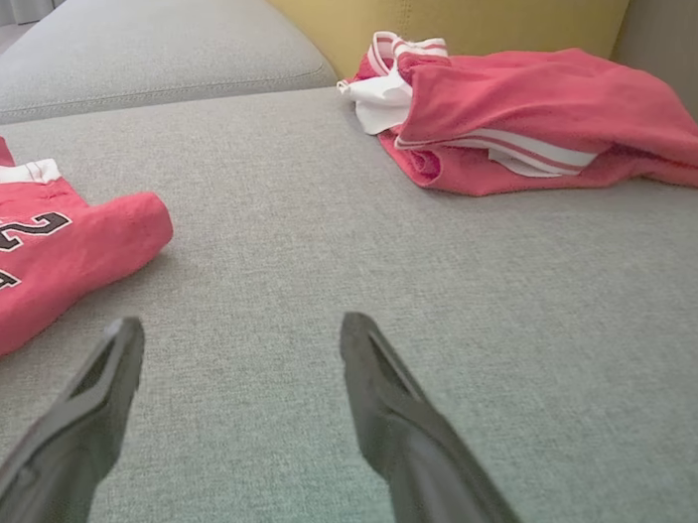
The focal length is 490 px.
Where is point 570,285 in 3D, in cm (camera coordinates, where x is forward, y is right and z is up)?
(24.7, 9.8, -1.1)

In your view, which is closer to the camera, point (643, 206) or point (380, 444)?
point (380, 444)

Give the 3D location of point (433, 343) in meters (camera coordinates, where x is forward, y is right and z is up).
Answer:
(0.209, 0.033, -0.034)

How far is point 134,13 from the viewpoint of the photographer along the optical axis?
34.73 inches

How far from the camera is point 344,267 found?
23.7 cm

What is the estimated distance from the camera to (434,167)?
0.295 metres

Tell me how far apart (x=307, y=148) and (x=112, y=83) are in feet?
1.386

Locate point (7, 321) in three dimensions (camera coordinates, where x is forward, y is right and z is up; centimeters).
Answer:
(16.3, -13.0, -2.2)

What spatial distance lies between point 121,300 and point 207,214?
0.075 m

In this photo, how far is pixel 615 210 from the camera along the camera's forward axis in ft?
0.988

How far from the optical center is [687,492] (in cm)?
17.9

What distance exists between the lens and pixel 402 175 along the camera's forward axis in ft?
1.027

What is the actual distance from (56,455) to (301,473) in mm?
110

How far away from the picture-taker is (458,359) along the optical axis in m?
0.205

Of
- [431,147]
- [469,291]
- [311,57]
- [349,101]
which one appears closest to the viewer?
[469,291]

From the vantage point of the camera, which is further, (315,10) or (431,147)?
(315,10)

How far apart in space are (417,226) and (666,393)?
4.86 inches

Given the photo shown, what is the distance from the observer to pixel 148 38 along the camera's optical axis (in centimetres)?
71.9

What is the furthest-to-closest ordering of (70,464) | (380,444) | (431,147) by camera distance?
(431,147) → (380,444) → (70,464)

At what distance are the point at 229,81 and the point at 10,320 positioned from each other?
1.794 ft

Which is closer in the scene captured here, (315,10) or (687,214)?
(687,214)

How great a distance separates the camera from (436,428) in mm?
81

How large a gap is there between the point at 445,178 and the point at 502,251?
0.173 feet
